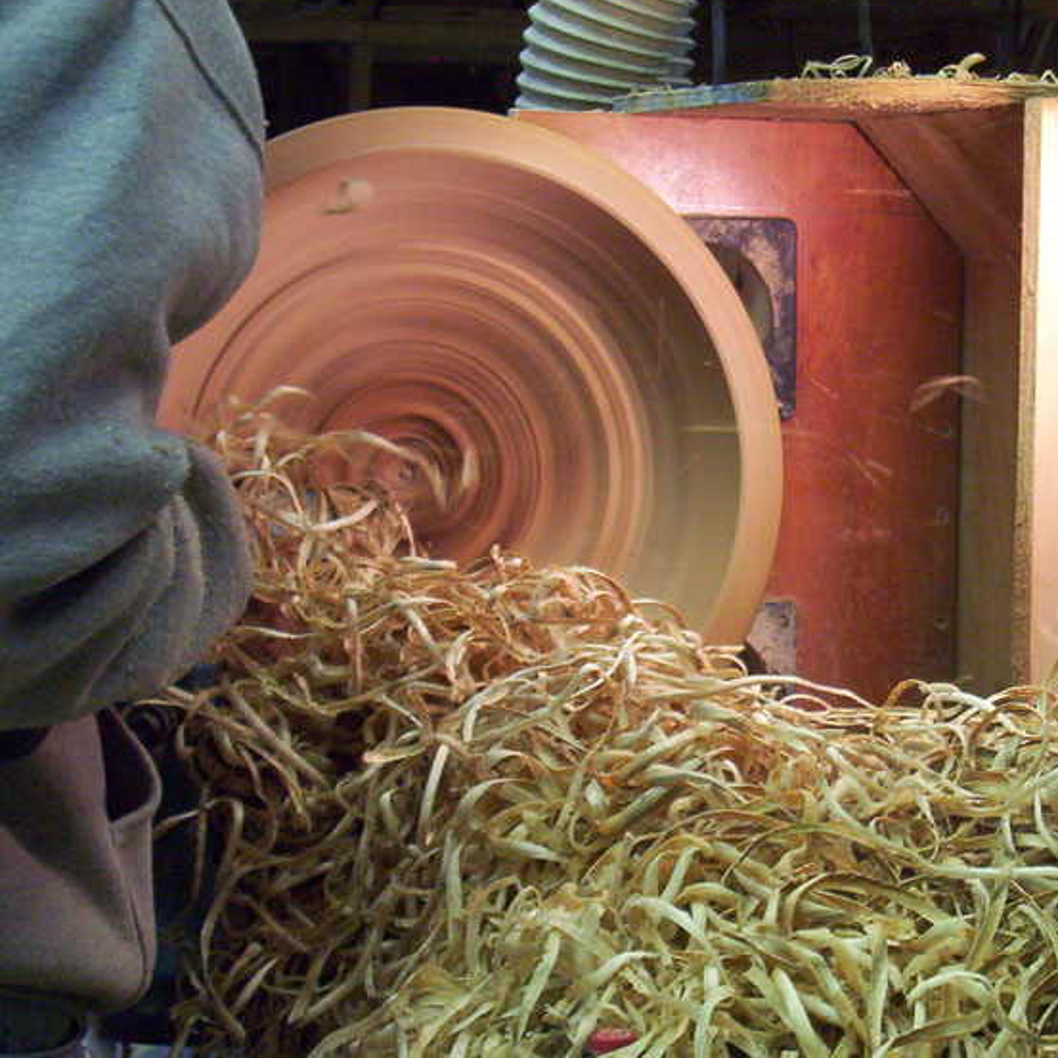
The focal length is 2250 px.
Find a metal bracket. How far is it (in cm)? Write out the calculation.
Position in the image: (762, 287)
Endpoints: (741, 217), (796, 408)
Size in pixels = √((796 - 741)² + (408 - 217)²) = 199 px
Real size ≈ 17.4 cm
Distance from the camera = focal length × real size / size in pixels = 2250 × 17.4 / 199 = 196.7 cm
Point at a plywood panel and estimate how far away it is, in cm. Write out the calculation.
Position in the image: (844, 377)
Endpoints: (770, 125), (925, 676)
Size in pixels = √((925 - 770)² + (676 - 125)²) = 572 px
Real size ≈ 50.3 cm
Distance from the camera = focal length × real size / size in pixels = 2250 × 50.3 / 572 = 197.9 cm
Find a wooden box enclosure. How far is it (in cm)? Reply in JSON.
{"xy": [942, 305], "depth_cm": 198.8}
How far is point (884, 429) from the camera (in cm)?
198.3
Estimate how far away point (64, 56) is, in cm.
118.8
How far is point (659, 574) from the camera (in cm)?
178.1
